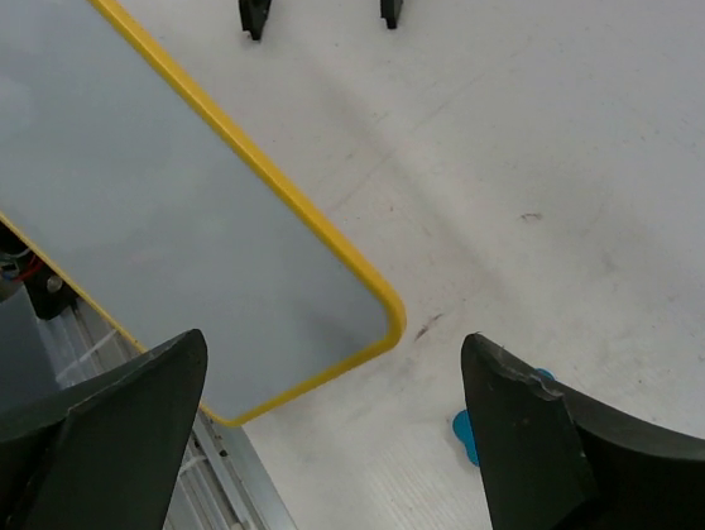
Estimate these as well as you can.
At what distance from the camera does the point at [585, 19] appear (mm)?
404 mm.
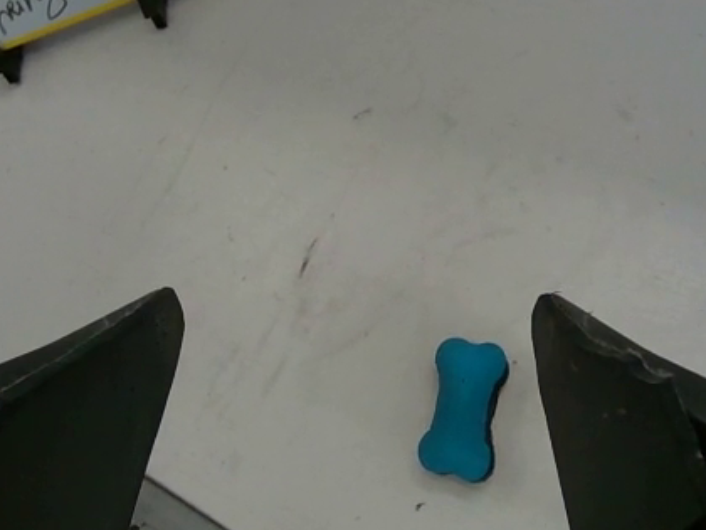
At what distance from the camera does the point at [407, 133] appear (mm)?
446 mm.
